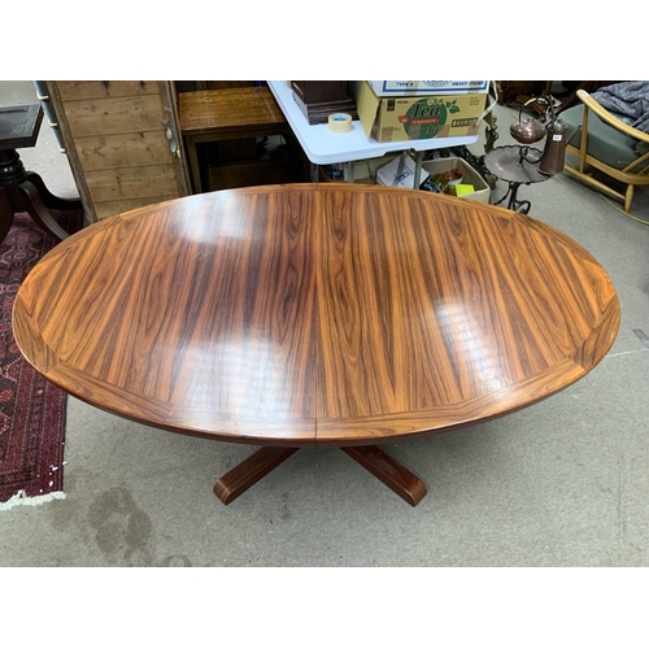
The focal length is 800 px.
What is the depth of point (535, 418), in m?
3.038
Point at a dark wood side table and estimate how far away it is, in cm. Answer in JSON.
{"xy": [227, 120], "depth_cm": 373.0}
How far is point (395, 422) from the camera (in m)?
2.185
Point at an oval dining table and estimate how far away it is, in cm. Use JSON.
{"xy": [314, 318], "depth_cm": 241.7}
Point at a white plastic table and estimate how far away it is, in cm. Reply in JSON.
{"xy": [351, 140], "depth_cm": 329.3}
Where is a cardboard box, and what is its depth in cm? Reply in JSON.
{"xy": [418, 116], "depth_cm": 324.5}
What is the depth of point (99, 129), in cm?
353.6
